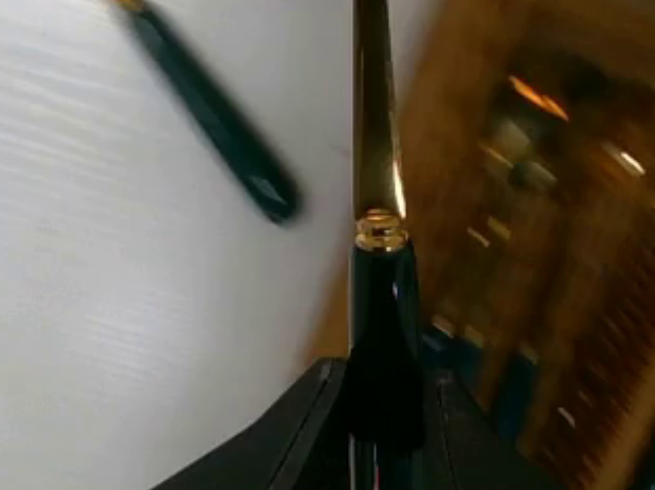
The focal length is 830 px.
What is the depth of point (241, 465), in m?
0.095
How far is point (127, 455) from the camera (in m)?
0.296
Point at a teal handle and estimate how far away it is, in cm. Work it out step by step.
Pixel: (241, 148)
Edges: (133, 3), (293, 216)
Size in the image = sqrt((293 - 133)^2 + (216 - 3)^2) = 266 px
Physical size ≈ 8.0 cm
Distance = focal length * physical size / size in the image = 830 * 8.0 / 266 = 25.0 cm
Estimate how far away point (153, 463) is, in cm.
29.9
